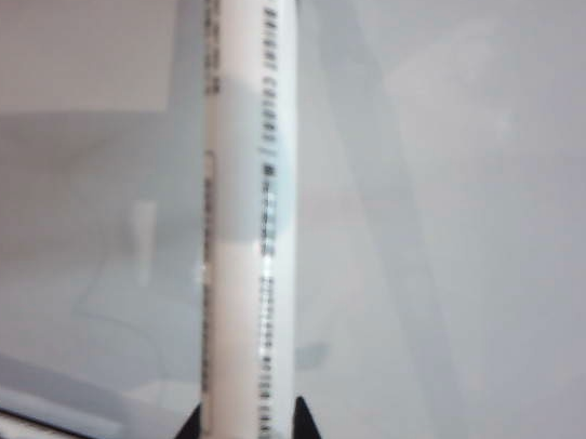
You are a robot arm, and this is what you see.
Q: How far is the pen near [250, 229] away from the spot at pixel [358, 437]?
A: around 264 mm
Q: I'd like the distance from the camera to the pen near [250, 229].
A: around 77 mm
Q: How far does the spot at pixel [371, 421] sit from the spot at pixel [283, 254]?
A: around 255 mm
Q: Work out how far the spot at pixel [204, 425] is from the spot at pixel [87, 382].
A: around 261 mm
